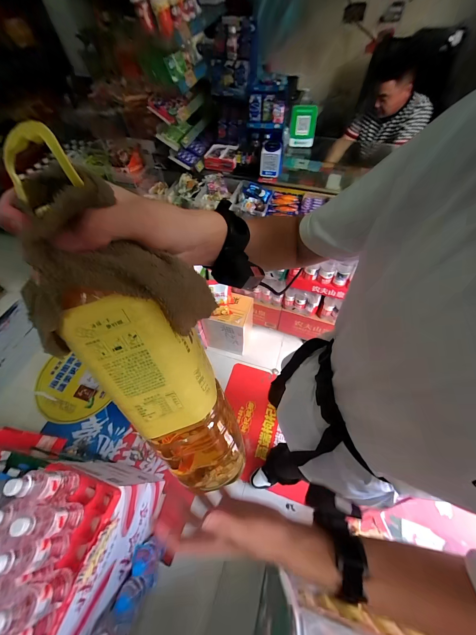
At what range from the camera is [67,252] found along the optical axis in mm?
141

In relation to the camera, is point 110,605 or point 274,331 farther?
point 274,331

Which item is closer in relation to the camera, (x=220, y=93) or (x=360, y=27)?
(x=220, y=93)

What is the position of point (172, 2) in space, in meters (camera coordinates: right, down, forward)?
(-0.214, -1.026, 0.785)

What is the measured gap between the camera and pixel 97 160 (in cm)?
125.7

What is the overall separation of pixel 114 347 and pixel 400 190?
283mm

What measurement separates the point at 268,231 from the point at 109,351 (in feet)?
0.82

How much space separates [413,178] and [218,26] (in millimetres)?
1264

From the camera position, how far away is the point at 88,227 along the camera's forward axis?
0.14 meters

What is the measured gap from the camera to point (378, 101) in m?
1.19

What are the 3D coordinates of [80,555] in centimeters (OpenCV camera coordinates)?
(-44.9, 67.8, 68.5)

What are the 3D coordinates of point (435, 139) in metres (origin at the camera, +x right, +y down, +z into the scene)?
(0.162, -0.146, 0.197)

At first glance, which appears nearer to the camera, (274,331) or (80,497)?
(80,497)

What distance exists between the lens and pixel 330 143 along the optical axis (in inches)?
50.72

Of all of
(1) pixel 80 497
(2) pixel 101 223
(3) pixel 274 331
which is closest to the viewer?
(2) pixel 101 223

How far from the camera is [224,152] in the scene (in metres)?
1.14

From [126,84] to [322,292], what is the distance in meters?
1.37

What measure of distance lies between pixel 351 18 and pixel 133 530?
9.819 feet

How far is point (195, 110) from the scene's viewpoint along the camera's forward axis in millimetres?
1022

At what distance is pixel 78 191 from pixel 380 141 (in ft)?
5.86

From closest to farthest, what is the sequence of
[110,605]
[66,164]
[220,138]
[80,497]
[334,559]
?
[66,164]
[334,559]
[80,497]
[110,605]
[220,138]

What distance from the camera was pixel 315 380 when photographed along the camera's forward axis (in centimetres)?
44.4

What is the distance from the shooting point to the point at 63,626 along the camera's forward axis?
63.2 centimetres
